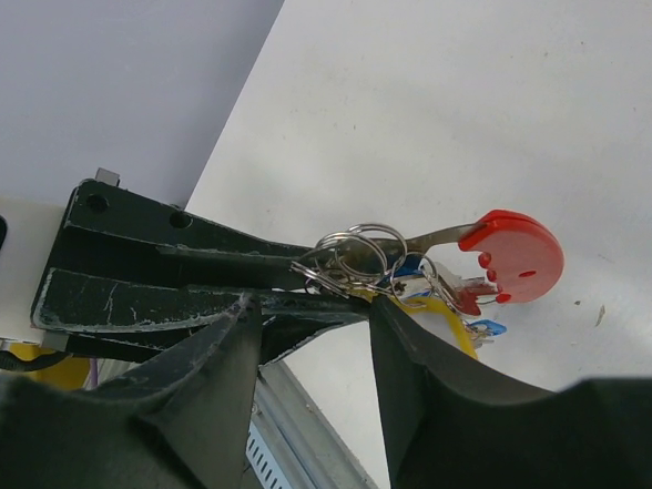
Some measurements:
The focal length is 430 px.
(1) Estimate, in the real 3D scene, the distance from the point at column 374, row 340 to the point at column 102, row 146.
Solution: 69.8 centimeters
(2) Which is the far one, the point at column 185, row 462 or the point at column 553, row 3?
Solution: the point at column 553, row 3
(3) From the camera, how far is the point at column 12, row 14?
Solution: 55.6 centimeters
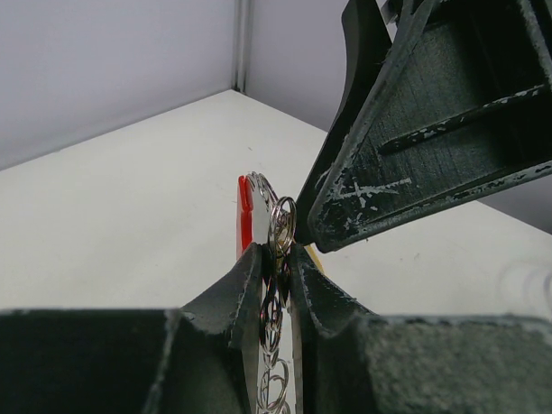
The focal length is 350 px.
(4) Estimate, in the real 3D scene, the distance from the point at column 79, row 151 to the point at column 235, row 4.
Solution: 44.9 centimeters
(5) Which is the far one, the point at column 418, row 225 or the point at column 235, row 4?
Solution: the point at column 235, row 4
(6) From the camera, how far is the point at column 533, row 140?
Solution: 10.9 centimeters
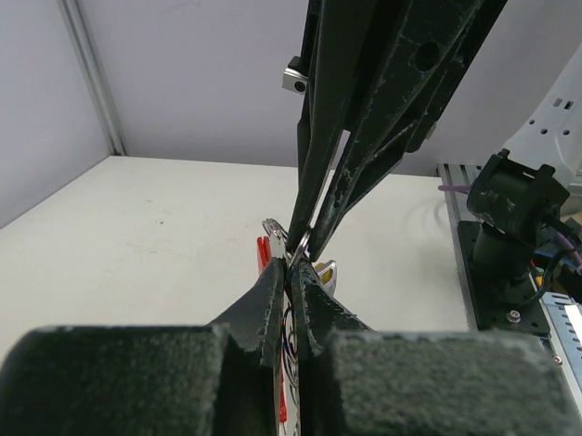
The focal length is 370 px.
(7) Estimate, in the real 3D scene, the distance from the point at column 517, row 69 to the point at column 512, row 281.
Solution: 38.0 centimeters
(8) Which is the far one, the point at column 517, row 69 or the point at column 490, row 275?
Solution: the point at column 517, row 69
(9) From the camera, how far is the point at column 393, row 223?
Solution: 55.3 centimeters
